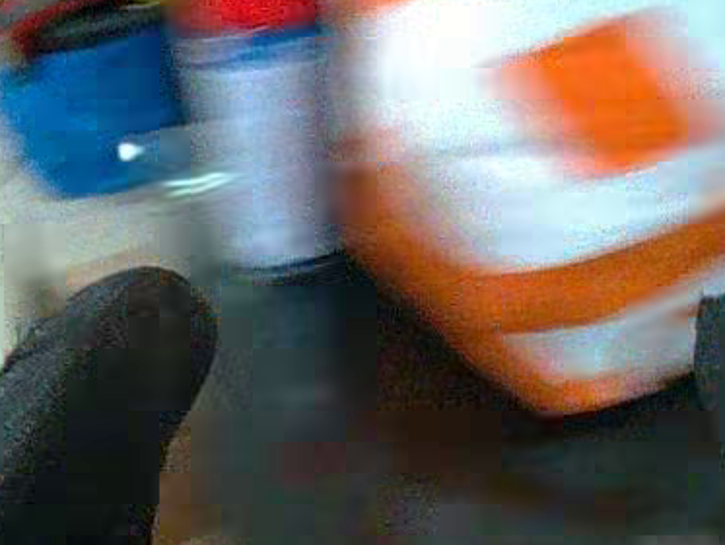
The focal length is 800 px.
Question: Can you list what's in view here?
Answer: A large orange and white item, a whitish cylinder with red at its top, a blue container-like object and a dark gripper finger.

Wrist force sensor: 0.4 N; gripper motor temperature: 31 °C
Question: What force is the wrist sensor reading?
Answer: 0.4 N

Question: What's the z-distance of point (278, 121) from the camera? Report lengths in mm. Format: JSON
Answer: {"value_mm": 379}

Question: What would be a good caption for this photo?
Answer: A blurry close-up of brightly coloured items seen past a dark gripper finger.

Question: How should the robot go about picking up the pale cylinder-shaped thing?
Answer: Grip it gently around its sides.

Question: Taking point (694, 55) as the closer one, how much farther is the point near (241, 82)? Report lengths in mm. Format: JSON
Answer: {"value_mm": 119}

